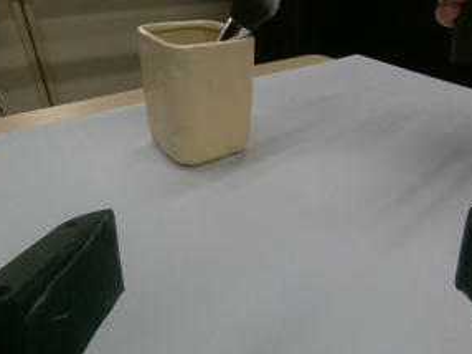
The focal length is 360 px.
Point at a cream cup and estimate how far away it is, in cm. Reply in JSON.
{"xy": [197, 88], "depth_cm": 28.6}
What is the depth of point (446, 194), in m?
0.321
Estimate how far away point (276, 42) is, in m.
1.514
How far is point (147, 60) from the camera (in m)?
0.300
